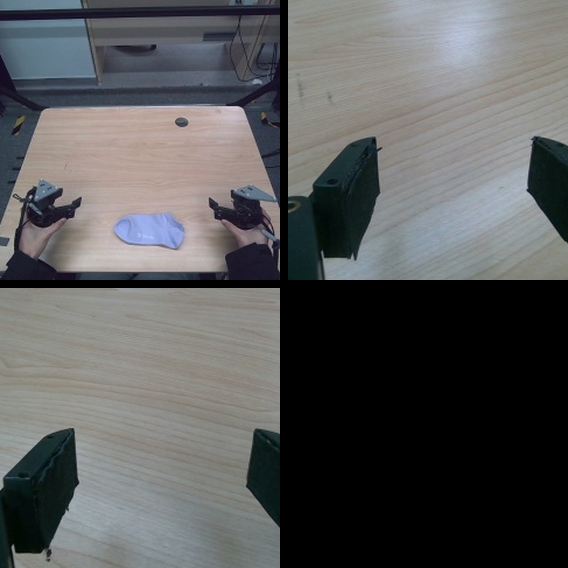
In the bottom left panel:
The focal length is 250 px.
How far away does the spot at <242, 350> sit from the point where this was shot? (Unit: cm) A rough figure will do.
About 21 centimeters.
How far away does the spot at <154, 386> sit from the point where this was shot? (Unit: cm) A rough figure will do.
About 19 centimeters.
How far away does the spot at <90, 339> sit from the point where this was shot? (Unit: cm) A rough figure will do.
About 24 centimeters.
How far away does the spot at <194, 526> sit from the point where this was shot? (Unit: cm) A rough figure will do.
About 13 centimeters.
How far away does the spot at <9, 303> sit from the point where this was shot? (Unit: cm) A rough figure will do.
About 30 centimeters.
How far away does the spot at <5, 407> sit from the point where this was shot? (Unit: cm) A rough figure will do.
About 19 centimeters.
